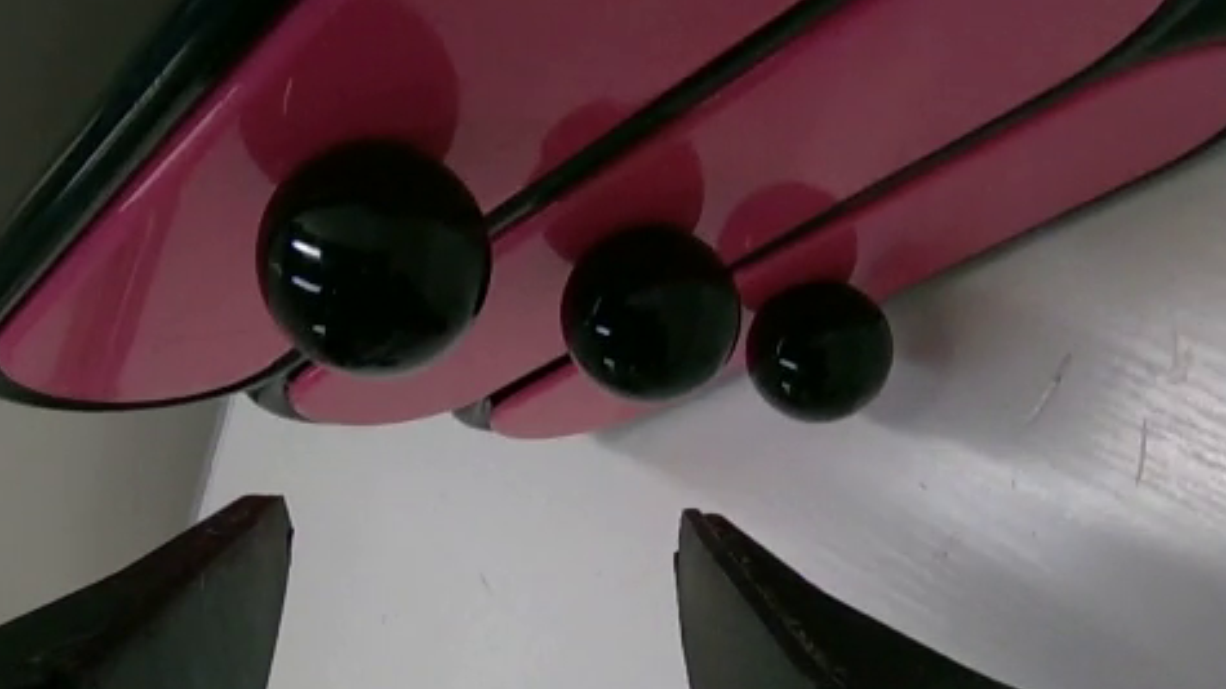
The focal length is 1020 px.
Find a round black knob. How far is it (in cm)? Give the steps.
Pixel: (375, 254)
Edge pixels: (259, 258), (489, 258)
Apparent span = 489 − 259 = 230 px
Real span ≈ 3.0 cm
Distance from the camera = focal length × real span / apparent span = 1020 × 3.0 / 230 = 13.3 cm
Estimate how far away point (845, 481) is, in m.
0.247
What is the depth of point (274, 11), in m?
0.108
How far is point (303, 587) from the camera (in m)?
0.409
